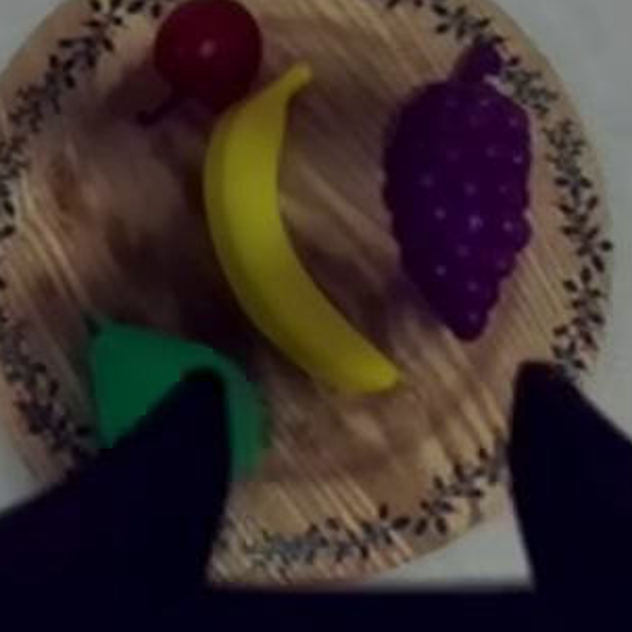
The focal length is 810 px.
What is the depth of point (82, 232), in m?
0.33
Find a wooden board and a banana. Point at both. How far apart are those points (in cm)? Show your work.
Wooden board: at (80, 236), depth: about 33.2 cm
Banana: at (288, 309), depth: about 32.2 cm
Difference in the image plane: about 9.9 cm
Depth difference = 33.2 - 32.2 = 1.0 cm
Distance = sqrt(difference in the image plane^2 + depth difference^2) = sqrt(9.9^2 + 1.0^2) = 10.0 cm
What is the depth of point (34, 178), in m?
0.33
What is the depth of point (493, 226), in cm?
33.7
